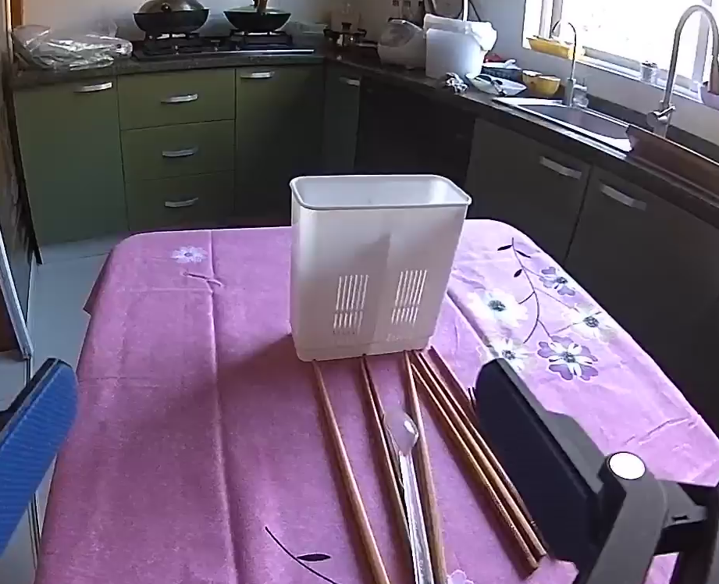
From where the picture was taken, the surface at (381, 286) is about 40.3 cm away.
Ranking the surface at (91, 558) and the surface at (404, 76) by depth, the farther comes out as the surface at (404, 76).
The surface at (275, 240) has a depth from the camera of 61.8 cm.
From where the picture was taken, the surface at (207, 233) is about 61.6 cm away.
